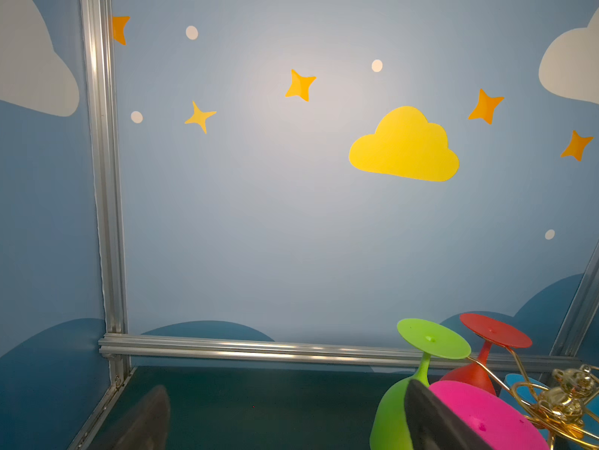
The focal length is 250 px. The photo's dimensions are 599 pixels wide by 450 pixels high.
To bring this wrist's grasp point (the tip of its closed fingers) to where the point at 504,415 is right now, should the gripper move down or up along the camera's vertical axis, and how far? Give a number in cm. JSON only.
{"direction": "down", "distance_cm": 7.4}

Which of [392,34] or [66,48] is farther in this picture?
[392,34]

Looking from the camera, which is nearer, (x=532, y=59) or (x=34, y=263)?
(x=34, y=263)

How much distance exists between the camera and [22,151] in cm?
33.4

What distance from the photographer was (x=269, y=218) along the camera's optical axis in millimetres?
547

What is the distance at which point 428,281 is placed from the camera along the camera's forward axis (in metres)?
0.641

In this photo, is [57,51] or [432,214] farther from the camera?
[432,214]

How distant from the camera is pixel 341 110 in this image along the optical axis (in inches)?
20.83

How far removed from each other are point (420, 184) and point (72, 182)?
0.679 meters

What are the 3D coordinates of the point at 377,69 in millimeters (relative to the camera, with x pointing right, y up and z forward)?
(148, 275, 526)

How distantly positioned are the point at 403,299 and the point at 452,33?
0.527 meters

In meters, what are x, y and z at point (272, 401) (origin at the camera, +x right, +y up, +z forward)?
(-0.060, -0.356, 0.511)

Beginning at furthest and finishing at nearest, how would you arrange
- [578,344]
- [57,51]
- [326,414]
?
1. [578,344]
2. [326,414]
3. [57,51]

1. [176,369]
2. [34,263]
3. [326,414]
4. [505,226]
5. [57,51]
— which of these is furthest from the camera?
[505,226]

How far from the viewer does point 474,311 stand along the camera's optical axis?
68.1 centimetres

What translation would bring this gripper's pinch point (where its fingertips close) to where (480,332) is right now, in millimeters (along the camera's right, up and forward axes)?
(232, -67, 230)

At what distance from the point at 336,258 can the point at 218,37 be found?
464mm

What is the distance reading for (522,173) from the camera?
2.034 feet

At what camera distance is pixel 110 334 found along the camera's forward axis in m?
0.502

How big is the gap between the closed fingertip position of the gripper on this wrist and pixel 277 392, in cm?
53.3

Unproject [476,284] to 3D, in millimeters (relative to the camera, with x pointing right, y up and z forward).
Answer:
(450, -145, 664)

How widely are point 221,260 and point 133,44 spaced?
0.400 meters

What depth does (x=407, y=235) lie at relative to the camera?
606mm

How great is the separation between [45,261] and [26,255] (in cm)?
3.7

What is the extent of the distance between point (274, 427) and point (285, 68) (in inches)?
25.15

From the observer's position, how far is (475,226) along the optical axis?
0.629m

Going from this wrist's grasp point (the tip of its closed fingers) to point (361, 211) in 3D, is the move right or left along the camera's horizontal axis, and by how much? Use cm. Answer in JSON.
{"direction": "right", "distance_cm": 14.2}
